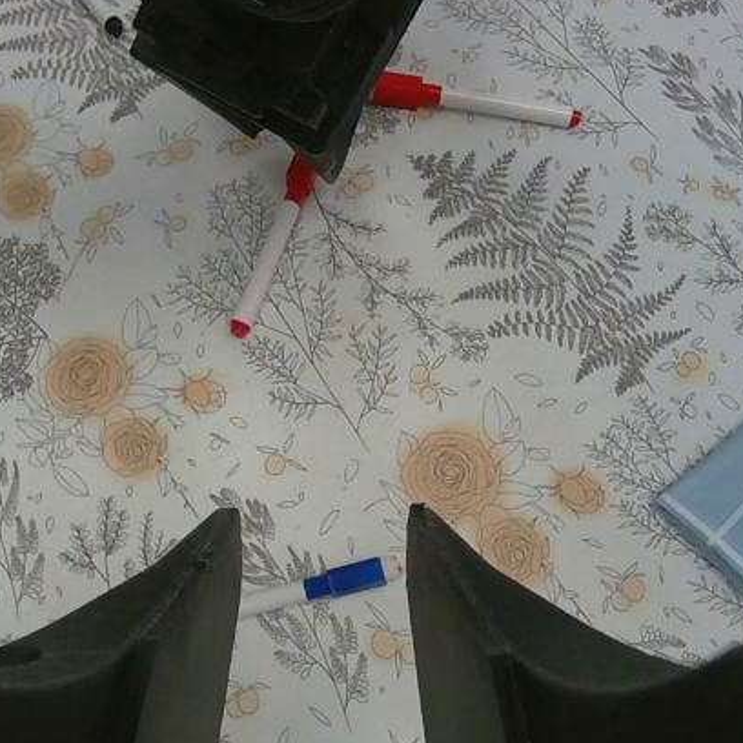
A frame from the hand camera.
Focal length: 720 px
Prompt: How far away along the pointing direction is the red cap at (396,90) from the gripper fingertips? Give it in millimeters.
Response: 281

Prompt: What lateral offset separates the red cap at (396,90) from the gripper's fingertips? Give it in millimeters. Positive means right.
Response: 33

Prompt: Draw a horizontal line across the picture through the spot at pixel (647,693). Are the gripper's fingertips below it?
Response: nope

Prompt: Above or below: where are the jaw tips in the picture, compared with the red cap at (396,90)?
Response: below

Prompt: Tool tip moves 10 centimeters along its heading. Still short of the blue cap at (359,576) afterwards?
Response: nope

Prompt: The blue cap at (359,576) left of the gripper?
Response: nope

